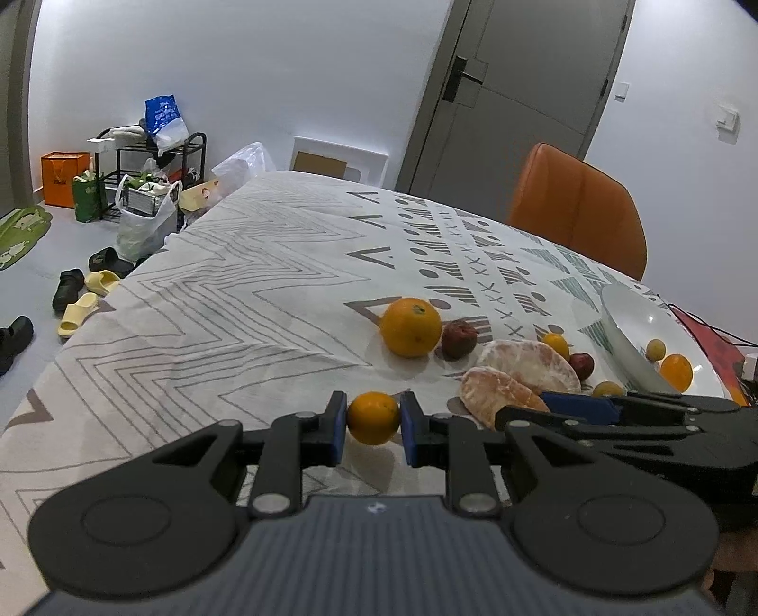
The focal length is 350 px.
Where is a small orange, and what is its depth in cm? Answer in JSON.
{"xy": [373, 417], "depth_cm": 12.8}
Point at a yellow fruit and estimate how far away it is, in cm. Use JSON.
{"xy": [655, 349], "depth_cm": 30.0}
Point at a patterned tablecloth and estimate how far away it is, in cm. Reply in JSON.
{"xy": [237, 303], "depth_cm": 21.8}
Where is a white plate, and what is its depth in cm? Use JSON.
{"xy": [635, 327], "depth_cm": 34.9}
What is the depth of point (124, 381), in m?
0.148
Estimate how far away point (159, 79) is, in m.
1.255
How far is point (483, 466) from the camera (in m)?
0.072
